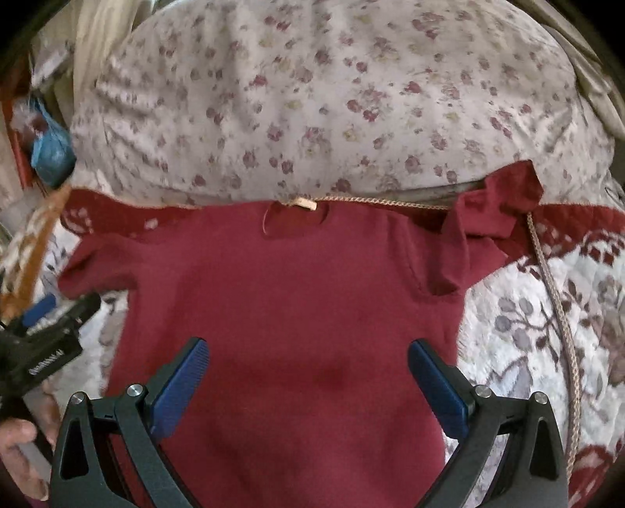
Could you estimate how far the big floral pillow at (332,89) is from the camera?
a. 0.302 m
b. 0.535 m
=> a.
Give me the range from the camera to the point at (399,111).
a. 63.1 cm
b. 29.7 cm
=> b.
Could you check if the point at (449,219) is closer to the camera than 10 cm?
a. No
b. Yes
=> a.
